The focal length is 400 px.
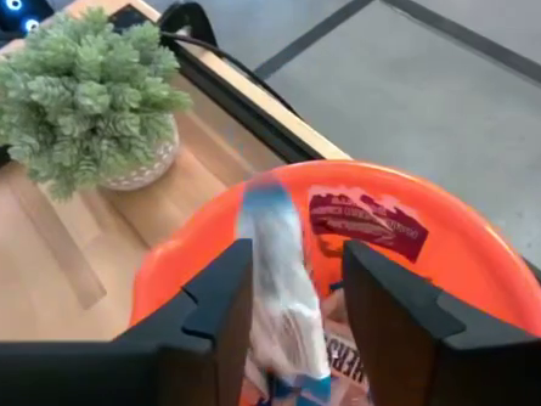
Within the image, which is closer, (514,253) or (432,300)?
(432,300)

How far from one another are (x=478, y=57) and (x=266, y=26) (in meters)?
0.875

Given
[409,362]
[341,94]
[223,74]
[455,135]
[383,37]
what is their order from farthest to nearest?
[383,37] > [341,94] > [455,135] > [223,74] > [409,362]

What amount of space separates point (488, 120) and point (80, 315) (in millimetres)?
1380

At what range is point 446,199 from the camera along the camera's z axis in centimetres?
17.6

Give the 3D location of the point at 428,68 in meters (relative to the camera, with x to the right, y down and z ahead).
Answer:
(0.590, -0.502, 1.462)

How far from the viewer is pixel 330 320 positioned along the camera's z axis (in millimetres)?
247

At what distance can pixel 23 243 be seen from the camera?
36.6 cm

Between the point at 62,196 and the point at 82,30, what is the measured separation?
0.124 m

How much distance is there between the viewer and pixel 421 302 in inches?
2.75

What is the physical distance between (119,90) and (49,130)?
0.193 feet

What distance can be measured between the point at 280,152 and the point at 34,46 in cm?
20.4

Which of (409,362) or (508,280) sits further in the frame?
(508,280)

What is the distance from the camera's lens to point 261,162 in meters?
0.363

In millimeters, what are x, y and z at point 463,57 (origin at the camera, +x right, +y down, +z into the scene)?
(723, -543, 1459)

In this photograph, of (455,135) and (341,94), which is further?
(341,94)

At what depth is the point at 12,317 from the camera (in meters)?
0.334

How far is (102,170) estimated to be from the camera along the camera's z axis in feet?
0.958

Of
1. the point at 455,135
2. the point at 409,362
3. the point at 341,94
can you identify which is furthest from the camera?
the point at 341,94

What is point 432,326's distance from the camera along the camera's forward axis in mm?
62

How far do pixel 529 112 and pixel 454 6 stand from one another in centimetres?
58.8

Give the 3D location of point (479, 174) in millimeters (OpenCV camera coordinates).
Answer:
(653, -90, 1229)

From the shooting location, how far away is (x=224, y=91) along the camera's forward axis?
0.391 meters
